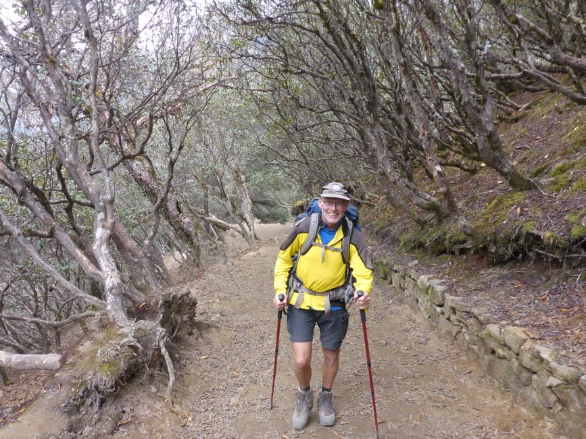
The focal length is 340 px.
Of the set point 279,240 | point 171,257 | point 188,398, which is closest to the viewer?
point 188,398

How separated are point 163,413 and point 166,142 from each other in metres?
11.1

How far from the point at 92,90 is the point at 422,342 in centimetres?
607

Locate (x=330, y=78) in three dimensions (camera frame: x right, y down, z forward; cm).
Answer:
(68, -257, 612)

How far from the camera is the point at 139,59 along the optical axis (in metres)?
7.82

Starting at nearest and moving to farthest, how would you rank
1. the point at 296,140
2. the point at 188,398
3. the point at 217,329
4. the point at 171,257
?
the point at 188,398
the point at 217,329
the point at 296,140
the point at 171,257

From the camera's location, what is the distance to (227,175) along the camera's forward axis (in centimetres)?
1772

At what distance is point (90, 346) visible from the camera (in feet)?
12.2

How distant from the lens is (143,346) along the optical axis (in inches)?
153

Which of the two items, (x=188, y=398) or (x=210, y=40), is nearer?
(x=188, y=398)

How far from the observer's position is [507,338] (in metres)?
3.33

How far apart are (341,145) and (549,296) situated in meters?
6.91

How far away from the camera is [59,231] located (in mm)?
4910

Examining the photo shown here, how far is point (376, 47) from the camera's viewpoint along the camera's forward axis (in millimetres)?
6430

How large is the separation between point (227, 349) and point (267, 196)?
806 inches

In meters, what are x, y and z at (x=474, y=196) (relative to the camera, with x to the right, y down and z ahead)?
(3.19, -0.40, 5.91)

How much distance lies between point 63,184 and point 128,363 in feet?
13.9

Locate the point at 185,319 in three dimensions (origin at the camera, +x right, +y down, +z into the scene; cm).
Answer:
(-166, 155, 522)

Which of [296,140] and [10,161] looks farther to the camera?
[296,140]

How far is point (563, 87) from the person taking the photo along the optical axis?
4.89 m

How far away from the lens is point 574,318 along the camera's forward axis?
3.10m

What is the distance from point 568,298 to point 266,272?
754 cm

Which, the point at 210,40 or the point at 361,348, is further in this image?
the point at 210,40
